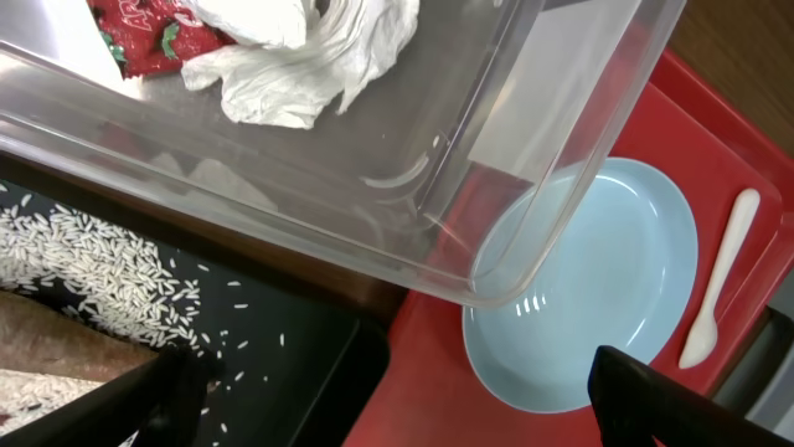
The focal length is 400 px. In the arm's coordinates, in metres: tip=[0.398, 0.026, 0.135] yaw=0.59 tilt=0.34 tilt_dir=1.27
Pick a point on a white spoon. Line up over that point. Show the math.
White spoon: at (701, 340)
Going straight down, the gripper lands at: (330, 225)
Gap right in the picture ≈ 0.307 m
Gap up in the picture ≈ -0.117 m
Picture right, in the arm's axes = (cos(yaw), sin(yaw)) = (cos(0.59), sin(0.59)) = (0.831, 0.556)
Picture up, in the arm's axes = (-sin(yaw), cos(yaw)) = (-0.556, 0.831)
Move = gap right · picture right + gap up · picture up = 0.307 · (0.831, 0.556) + (-0.117) · (-0.556, 0.831) = (0.320, 0.073) m
New position = tip + move = (0.398, 0.026) + (0.320, 0.073) = (0.718, 0.099) m
Distance to move = √(0.320² + 0.073²) = 0.328 m
Already lined up (within 0.02 m)? 0.328 ≥ 0.02, so no
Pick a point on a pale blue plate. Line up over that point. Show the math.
Pale blue plate: at (604, 297)
Going straight down, the gripper lands at: (330, 225)
Gap right in the picture ≈ 0.202 m
Gap up in the picture ≈ -0.067 m
Picture right, in the arm's axes = (cos(yaw), sin(yaw)) = (cos(0.59), sin(0.59)) = (0.831, 0.556)
Picture up, in the arm's axes = (-sin(yaw), cos(yaw)) = (-0.556, 0.831)
Move = gap right · picture right + gap up · picture up = 0.202 · (0.831, 0.556) + (-0.067) · (-0.556, 0.831) = (0.205, 0.057) m
New position = tip + move = (0.398, 0.026) + (0.205, 0.057) = (0.603, 0.083) m
Distance to move = √(0.205² + 0.057²) = 0.213 m
Already lined up (within 0.02 m)? 0.213 ≥ 0.02, so no
